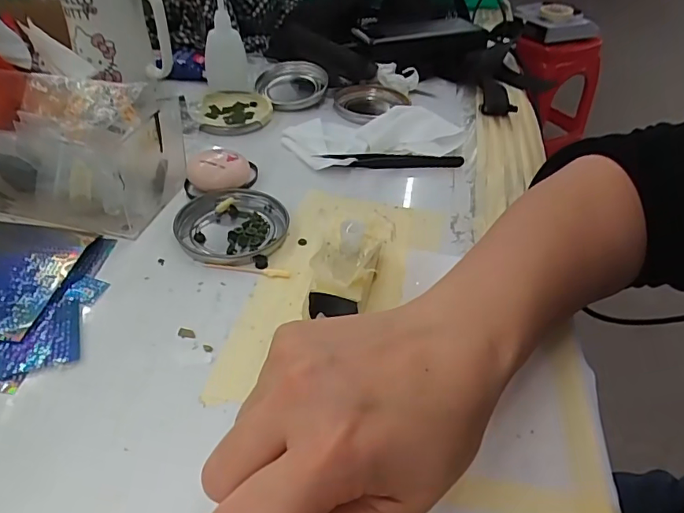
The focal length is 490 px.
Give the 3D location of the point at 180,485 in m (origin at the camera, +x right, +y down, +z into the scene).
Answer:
(-0.072, 0.103, 0.217)

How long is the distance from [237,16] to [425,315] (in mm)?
522

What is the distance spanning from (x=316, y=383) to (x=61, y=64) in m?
0.429

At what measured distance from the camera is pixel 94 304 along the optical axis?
11.51 inches

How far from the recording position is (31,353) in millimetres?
261

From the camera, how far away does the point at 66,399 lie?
0.243m

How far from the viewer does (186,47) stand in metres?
0.592

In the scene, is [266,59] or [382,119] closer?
[382,119]

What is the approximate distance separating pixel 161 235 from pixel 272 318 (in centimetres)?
11.1

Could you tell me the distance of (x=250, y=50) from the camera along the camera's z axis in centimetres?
61.3

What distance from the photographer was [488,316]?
0.206 m

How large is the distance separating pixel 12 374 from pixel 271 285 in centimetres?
14.9

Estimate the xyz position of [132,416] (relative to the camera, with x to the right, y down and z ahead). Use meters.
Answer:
(-0.103, 0.079, 0.237)

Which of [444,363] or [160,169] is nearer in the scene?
[444,363]

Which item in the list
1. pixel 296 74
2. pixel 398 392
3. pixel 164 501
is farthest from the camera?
pixel 296 74

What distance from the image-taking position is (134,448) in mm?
226

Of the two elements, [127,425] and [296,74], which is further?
[296,74]

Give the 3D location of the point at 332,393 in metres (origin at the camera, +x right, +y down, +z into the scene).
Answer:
(-0.003, 0.043, 0.155)

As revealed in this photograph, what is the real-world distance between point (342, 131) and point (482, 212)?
0.167 meters

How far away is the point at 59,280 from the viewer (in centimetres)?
30.1

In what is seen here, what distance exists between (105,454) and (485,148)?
15.12 inches

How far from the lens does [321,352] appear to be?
0.169m

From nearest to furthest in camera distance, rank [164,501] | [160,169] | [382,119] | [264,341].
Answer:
[164,501], [264,341], [160,169], [382,119]
